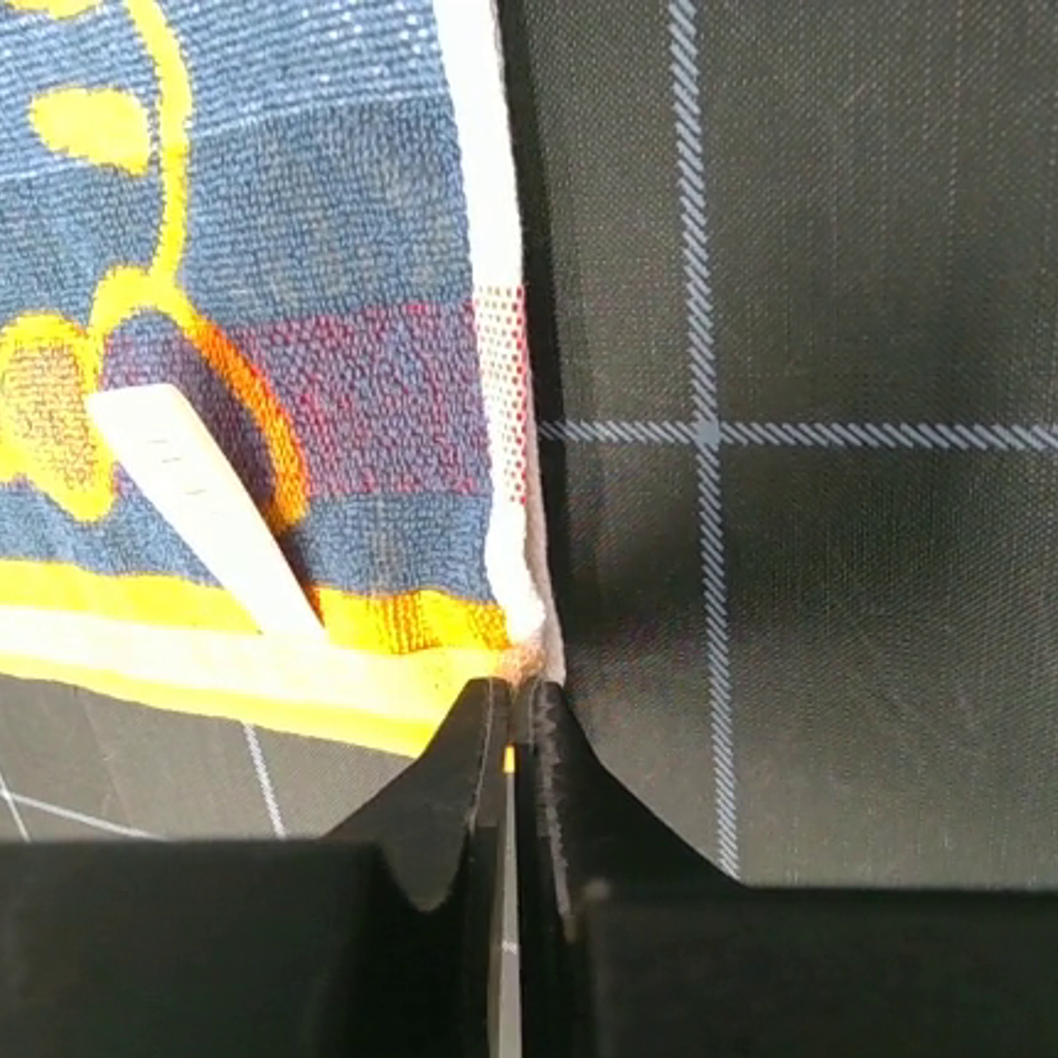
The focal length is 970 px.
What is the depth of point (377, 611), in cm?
15.6
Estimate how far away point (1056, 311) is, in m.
0.102
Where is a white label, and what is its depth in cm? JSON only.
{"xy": [220, 517], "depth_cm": 15.5}
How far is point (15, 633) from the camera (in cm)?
21.5
